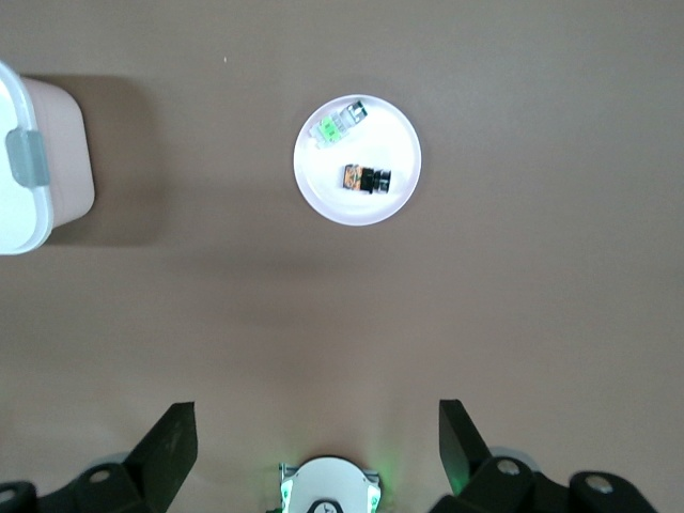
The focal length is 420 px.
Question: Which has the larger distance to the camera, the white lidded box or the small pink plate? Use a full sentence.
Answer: When the white lidded box and the small pink plate are compared by camera distance, the farther is the small pink plate.

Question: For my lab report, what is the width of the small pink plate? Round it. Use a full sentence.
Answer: The physical width of the small pink plate comes out to 19 centimetres.

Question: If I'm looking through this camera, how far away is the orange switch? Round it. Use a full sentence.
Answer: Measured from the camera, the orange switch is 60 centimetres away.

